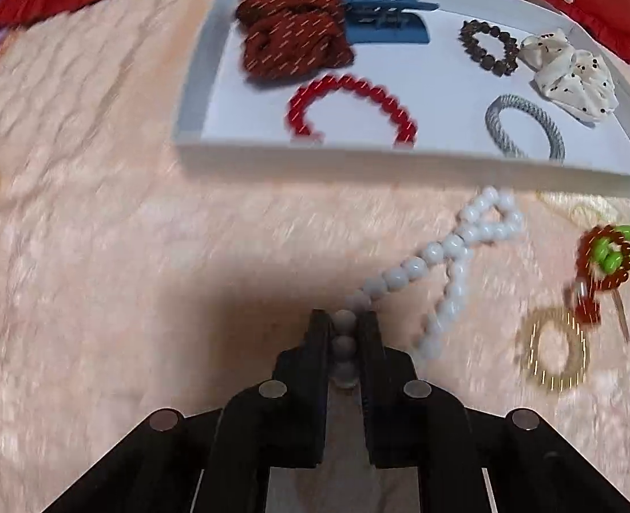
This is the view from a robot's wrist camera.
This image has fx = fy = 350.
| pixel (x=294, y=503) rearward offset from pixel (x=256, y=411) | 0.027 m |
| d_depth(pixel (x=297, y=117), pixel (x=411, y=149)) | 0.032 m |
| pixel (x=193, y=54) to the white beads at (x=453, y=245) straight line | 0.153 m |
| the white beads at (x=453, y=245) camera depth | 0.145 m |
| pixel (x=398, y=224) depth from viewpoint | 0.148 m |
